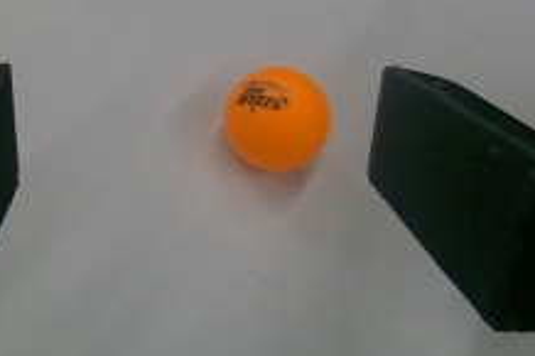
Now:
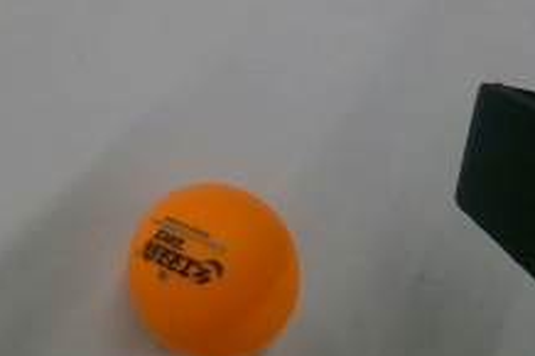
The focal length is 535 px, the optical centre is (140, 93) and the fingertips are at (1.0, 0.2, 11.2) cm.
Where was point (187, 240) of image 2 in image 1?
[266, 88]
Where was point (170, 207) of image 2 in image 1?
[252, 77]
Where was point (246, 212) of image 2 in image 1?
[299, 78]
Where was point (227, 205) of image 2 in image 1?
[287, 74]
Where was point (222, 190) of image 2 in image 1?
[282, 68]
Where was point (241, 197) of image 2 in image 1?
[295, 72]
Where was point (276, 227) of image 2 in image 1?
[316, 86]
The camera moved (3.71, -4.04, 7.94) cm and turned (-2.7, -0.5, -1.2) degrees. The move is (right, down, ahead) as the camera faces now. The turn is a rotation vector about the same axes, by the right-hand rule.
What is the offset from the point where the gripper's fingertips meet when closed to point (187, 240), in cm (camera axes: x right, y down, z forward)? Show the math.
In image 1: (266, 88)
Lens distortion: small
Without the rotation = (266, 88) rotated by (2.7, 0.5, 1.2) degrees = (271, 65)
Parallax in y = 65 − 240 = -175 px
Pixels from centre = 65 − 93 = -28 px
Depth = (focal length × move down − pixels from centre × move ahead) ÷ parallax = (535 × (-4.04) − (-28) × 7.94) ÷ (-175) = (-2161.4 − (-222.32)) ÷ (-175) = -1939.08 ÷ (-175) = 11.1 cm
Right of the camera = (x − centre x) × depth ÷ focal length = (187 − 140) × 11.1 ÷ 535 = 1.0 cm
Down from the camera = (y − centre y) × depth ÷ focal length = (240 − 93) × 11.1 ÷ 535 = 3.0 cm
Offset = (right, down, depth) − fingertips = (1.0, 3.0, 11.1) − (1.0, 0.2, 11.2) = (0.0, 2.8, -0.1) cm
Between the fingers? no
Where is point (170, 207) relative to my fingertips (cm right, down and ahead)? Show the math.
In image 1: (252, 77)
Lens distortion: small
Without the rotation = (252, 77) rotated by (2.7, 0.5, 1.2) degrees = (258, 54)
Parallax in y = 54 − 207 = -153 px
Pixels from centre = 54 − 93 = -39 px
Depth = (focal length × move down − pixels from centre × move ahead) ÷ parallax = (535 × (-4.04) − (-39) × 7.94) ÷ (-153) = (-2161.4 − (-309.66)) ÷ (-153) = -1851.74 ÷ (-153) = 12.1 cm
Right of the camera = (x − centre x) × depth ÷ focal length = (170 − 140) × 12.1 ÷ 535 = 0.7 cm
Down from the camera = (y − centre y) × depth ÷ focal length = (207 − 93) × 12.1 ÷ 535 = 2.6 cm
Offset = (right, down, depth) − fingertips = (0.7, 2.6, 12.1) − (1.0, 0.2, 11.2) = (-0.3, 2.4, 0.9) cm
Between the fingers? no
